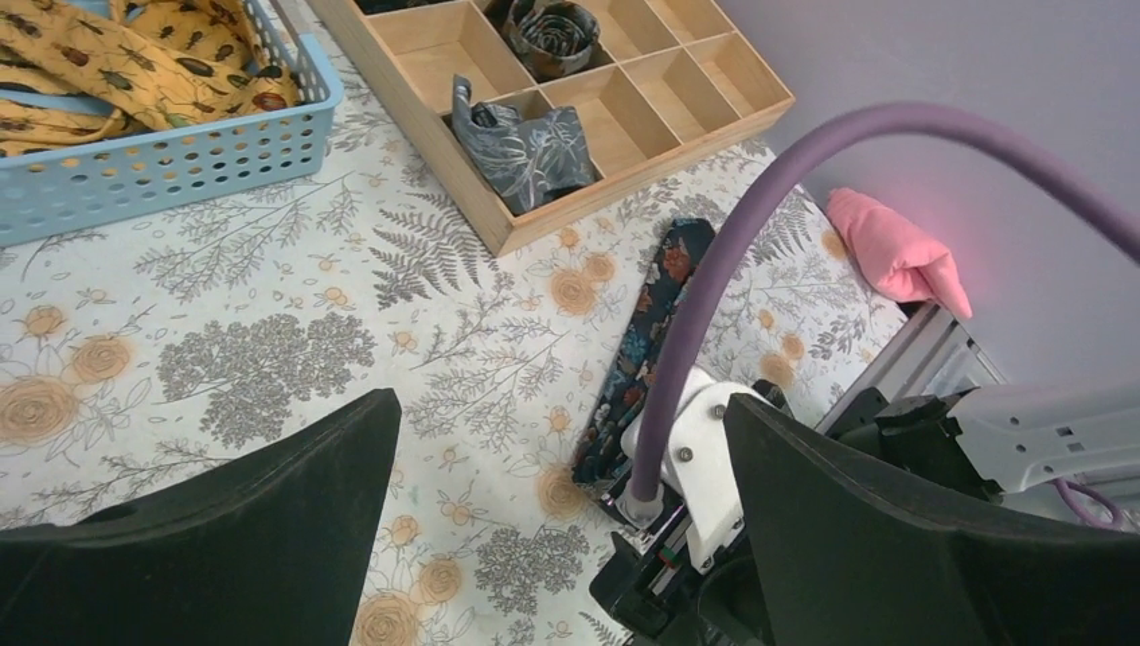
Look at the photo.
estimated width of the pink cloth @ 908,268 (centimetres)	7.9
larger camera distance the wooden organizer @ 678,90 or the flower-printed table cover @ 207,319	wooden organizer
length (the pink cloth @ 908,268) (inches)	8.1
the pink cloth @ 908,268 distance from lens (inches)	26.5
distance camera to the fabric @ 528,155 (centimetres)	43.5
